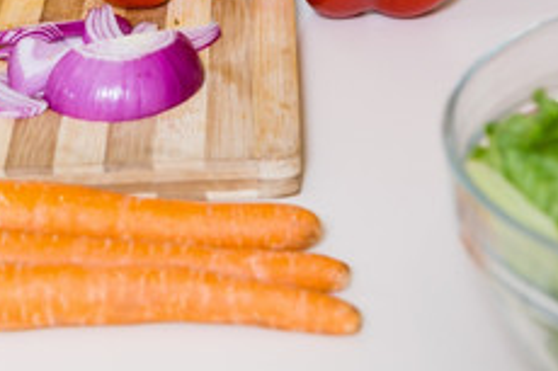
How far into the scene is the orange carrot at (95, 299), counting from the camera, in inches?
about 33.6 in
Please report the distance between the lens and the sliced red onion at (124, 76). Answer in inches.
about 38.2 in
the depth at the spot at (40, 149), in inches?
about 37.7 in
